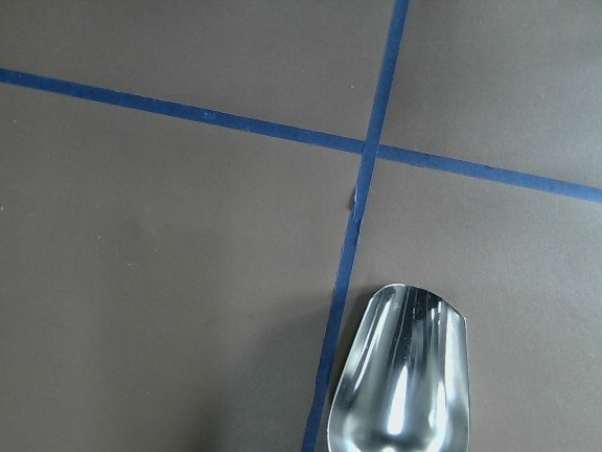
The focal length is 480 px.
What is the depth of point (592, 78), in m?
0.352
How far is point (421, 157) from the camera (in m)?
0.354
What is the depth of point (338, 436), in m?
0.344
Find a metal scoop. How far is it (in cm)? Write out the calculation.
Position in the image: (398, 424)
Edges: (337, 390), (467, 390)
Apparent size = 467 - 337 = 130 px
Physical size ≈ 9.4 cm
Depth = focal length * physical size / apparent size = 480 * 9.4 / 130 = 34.7 cm
